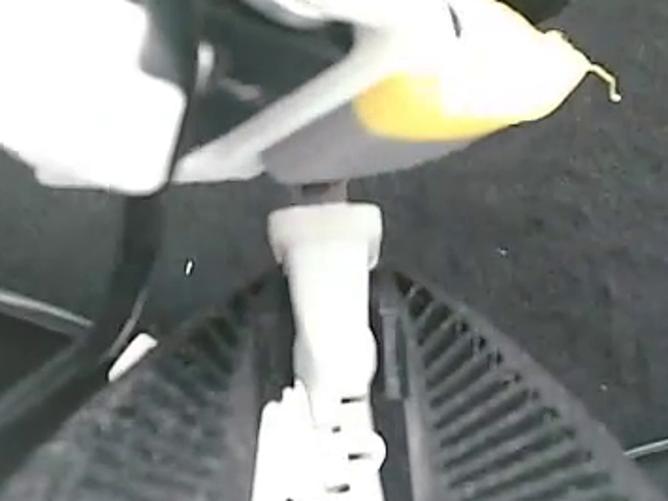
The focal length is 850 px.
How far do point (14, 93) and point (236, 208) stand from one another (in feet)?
0.413

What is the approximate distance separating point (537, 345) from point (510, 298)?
0.52 inches

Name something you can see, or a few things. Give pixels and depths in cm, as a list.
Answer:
- white plug [320, 388]: 11.6 cm

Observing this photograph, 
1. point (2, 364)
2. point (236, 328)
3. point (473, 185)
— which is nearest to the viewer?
point (236, 328)

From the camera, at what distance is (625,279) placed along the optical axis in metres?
0.222

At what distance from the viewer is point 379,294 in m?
0.122

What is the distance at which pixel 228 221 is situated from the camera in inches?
8.07

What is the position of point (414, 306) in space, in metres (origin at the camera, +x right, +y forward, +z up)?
(0.011, 0.119, -0.008)

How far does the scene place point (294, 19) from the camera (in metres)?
0.083

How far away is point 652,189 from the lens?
0.229 m

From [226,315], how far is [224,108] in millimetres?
30

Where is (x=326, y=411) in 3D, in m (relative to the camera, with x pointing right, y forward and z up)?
(-0.001, 0.116, -0.021)

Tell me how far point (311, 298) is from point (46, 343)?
0.305 feet

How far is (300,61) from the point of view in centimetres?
9.0

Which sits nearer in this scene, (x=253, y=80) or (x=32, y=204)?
(x=253, y=80)

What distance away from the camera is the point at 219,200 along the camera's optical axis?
20.6cm

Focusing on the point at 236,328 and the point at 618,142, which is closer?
the point at 236,328

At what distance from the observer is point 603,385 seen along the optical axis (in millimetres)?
214
